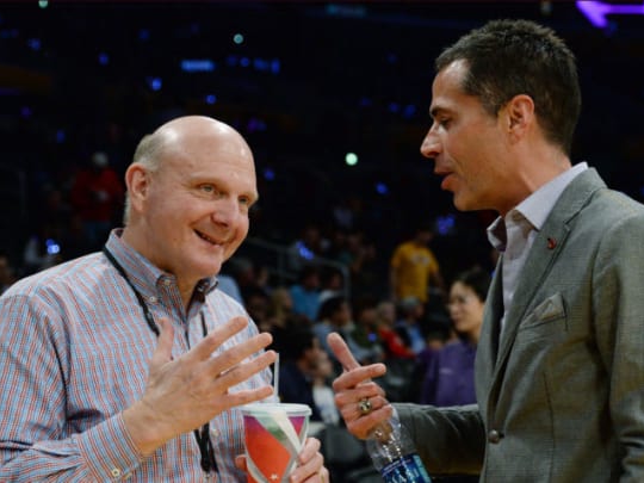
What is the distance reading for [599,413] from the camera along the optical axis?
216 cm

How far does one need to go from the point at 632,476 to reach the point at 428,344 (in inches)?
266

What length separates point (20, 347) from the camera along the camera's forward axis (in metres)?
2.16

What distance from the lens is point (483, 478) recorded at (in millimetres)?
2318

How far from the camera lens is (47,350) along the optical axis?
7.17 feet

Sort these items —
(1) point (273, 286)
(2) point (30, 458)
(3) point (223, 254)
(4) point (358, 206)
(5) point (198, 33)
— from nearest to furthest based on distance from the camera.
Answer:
1. (2) point (30, 458)
2. (3) point (223, 254)
3. (1) point (273, 286)
4. (4) point (358, 206)
5. (5) point (198, 33)

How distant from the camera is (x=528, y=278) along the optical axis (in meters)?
2.30

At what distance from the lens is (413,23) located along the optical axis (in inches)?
867

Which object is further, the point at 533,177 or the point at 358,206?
the point at 358,206

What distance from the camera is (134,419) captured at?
6.72 feet

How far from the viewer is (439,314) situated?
12.4 m

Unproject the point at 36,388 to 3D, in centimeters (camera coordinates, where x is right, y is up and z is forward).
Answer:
(-58, -30, 214)

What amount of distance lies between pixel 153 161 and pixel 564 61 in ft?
3.23

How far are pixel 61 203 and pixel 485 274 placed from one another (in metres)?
5.79

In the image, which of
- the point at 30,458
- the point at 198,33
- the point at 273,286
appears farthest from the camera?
the point at 198,33

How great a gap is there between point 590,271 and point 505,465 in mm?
458

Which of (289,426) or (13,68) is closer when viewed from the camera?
(289,426)

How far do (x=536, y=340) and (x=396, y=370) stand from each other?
6451 millimetres

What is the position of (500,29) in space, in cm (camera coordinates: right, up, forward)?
(42, 50, 246)

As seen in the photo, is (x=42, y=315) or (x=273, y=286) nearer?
(x=42, y=315)

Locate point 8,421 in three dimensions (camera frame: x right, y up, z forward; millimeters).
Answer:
(-622, -358, 2099)

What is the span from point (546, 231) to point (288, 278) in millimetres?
9699

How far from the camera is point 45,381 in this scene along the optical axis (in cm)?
216
